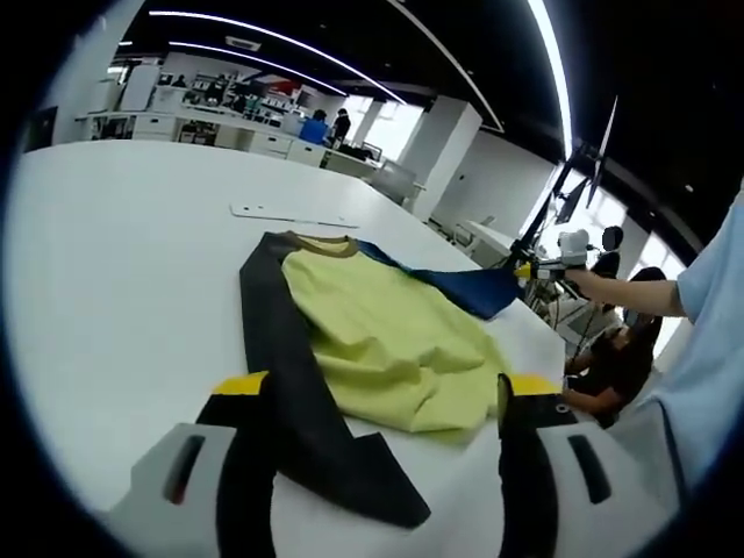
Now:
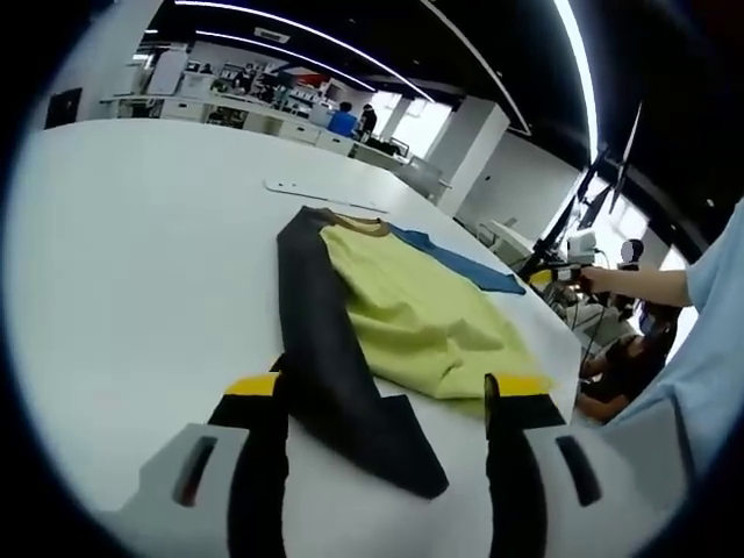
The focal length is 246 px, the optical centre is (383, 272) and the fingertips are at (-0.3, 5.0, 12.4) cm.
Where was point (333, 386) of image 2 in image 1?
[302, 426]
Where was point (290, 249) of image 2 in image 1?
[252, 285]
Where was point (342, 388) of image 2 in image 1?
[312, 428]
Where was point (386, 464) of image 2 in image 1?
[363, 501]
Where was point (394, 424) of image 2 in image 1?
[369, 461]
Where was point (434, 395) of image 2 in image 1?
[409, 430]
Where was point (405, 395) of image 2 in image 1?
[378, 433]
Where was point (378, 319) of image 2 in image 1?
[345, 358]
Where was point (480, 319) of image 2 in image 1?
[456, 339]
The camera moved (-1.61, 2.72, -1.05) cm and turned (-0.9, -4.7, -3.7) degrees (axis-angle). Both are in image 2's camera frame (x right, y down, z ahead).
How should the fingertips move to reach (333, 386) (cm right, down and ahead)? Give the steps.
Match in image 1: (302, 426)
Lens distortion: too large to triangulate
Estimated depth ≈ 14.1 cm
Right of the camera ≈ -3.2 cm
Down from the camera ≈ 7.2 cm
From the fingertips = (right, down, depth) - fingertips = (-3.2, 7.2, 14.1) - (-0.3, 5.0, 12.4) = (-2.9, 2.2, 1.7) cm
If I closed now, would that point be between the fingertips? no
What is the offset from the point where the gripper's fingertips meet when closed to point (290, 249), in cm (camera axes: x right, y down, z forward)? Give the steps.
Match in image 1: (252, 285)
Lens distortion: too large to triangulate
Estimated depth ≈ 24.3 cm
Right of the camera ≈ -9.8 cm
Down from the camera ≈ -2.5 cm
From the fingertips = (right, down, depth) - fingertips = (-9.8, -2.5, 24.3) - (-0.3, 5.0, 12.4) = (-9.5, -7.5, 11.9) cm
If I closed now, would that point be between the fingertips? no
